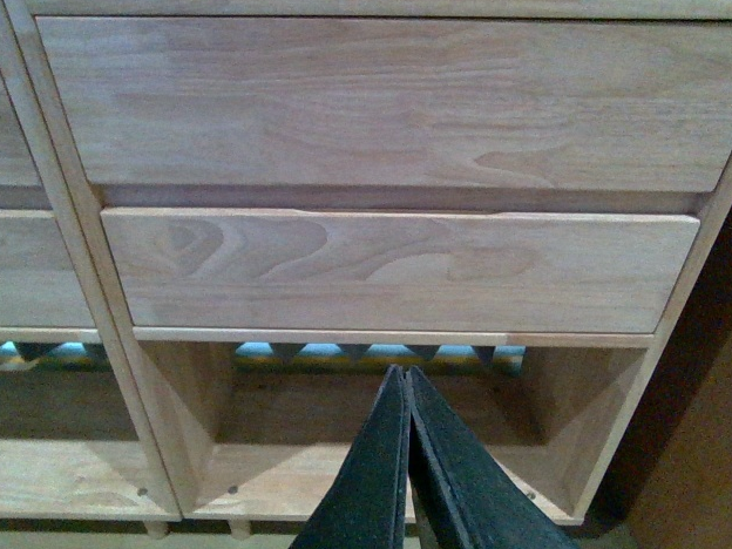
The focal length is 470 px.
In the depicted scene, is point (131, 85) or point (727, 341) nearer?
point (131, 85)

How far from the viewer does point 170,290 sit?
1.565 feet

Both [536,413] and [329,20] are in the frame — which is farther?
[536,413]

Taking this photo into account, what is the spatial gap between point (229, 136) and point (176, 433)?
448 mm

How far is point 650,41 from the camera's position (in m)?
0.345

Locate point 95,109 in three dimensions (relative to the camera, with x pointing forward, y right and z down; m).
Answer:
(0.378, -0.221, -0.135)

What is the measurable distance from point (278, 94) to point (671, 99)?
309mm

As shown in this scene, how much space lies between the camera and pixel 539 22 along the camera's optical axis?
339 millimetres

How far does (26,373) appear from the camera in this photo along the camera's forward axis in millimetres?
957

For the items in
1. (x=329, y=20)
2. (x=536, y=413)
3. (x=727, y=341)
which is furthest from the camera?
(x=536, y=413)

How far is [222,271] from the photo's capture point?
18.20 inches

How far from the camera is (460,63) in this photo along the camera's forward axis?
0.354m

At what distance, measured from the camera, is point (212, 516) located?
71.0 centimetres

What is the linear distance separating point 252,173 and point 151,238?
0.126m

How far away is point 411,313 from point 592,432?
0.355m

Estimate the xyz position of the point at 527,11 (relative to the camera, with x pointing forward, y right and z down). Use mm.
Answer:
(335, 116, -189)

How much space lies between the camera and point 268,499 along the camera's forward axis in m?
0.726

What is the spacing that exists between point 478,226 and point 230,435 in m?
0.619

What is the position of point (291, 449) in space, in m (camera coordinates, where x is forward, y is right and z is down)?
(0.802, -0.129, 0.303)

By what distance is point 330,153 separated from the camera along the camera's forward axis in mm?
394

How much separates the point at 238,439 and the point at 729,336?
2.450 feet

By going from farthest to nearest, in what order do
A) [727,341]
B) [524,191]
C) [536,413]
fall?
[536,413], [727,341], [524,191]

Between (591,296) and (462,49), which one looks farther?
(591,296)
